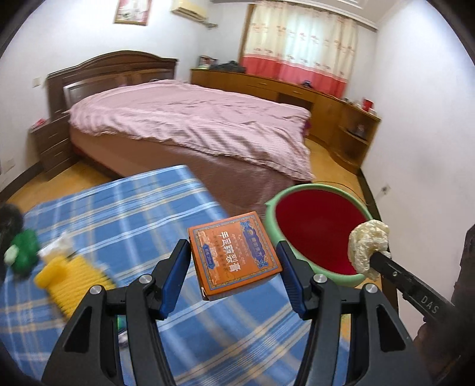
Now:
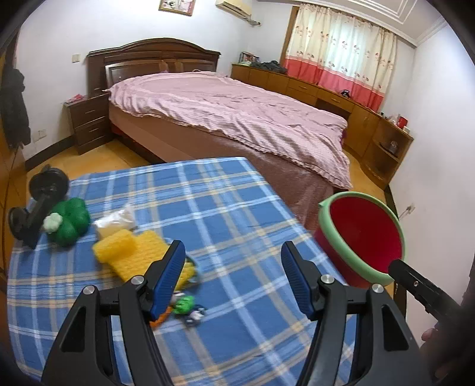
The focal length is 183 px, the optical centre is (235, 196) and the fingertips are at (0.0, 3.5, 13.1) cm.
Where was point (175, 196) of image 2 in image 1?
[110, 216]
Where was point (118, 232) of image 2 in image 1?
[53, 260]
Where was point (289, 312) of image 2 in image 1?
[225, 333]
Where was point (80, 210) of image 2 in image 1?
[31, 241]
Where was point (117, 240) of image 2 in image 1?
[49, 268]
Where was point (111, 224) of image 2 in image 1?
[51, 252]
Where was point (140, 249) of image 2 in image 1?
[70, 274]
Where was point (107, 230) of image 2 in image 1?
[48, 258]
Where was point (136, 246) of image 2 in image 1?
[66, 272]
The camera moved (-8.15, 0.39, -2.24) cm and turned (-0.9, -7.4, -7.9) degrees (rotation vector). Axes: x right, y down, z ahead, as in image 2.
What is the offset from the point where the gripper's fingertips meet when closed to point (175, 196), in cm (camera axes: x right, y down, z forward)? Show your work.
Match in image 1: (110, 216)
Lens distortion: too large to triangulate
Depth by eye ≈ 31.5 cm
Right of the camera ≈ -10.8 cm
Down from the camera ≈ -0.1 cm
From the fingertips = (right, down, depth) - fingertips = (-10.8, -0.1, 31.5) - (0.0, 3.5, 13.1) = (-10.8, -3.6, 18.4) cm
Would closing now pinch that exact spot? no
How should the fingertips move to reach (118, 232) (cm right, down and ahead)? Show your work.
Match in image 1: (53, 260)
Lens distortion: too large to triangulate
Depth by eye ≈ 17.3 cm
Right of the camera ≈ -13.2 cm
Down from the camera ≈ 4.1 cm
From the fingertips = (right, down, depth) - fingertips = (-13.2, 4.1, 17.3) - (0.0, 3.5, 13.1) = (-13.2, 0.6, 4.2) cm
Would closing now pinch that exact spot? no
